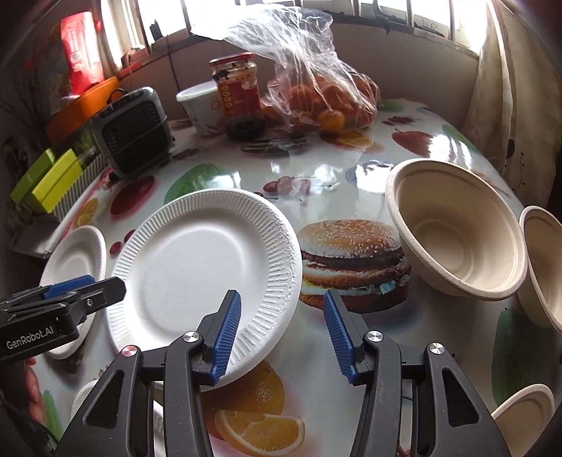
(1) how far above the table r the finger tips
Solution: 17mm
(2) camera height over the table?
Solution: 141mm
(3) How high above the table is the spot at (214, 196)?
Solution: 22mm
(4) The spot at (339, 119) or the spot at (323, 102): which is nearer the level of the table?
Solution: the spot at (339, 119)
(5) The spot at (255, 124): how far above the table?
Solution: 20mm
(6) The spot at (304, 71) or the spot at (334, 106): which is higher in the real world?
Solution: the spot at (304, 71)
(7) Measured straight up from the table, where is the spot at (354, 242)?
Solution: 0mm
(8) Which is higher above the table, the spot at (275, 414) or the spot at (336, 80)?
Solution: the spot at (336, 80)
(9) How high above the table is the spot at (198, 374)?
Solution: 68mm
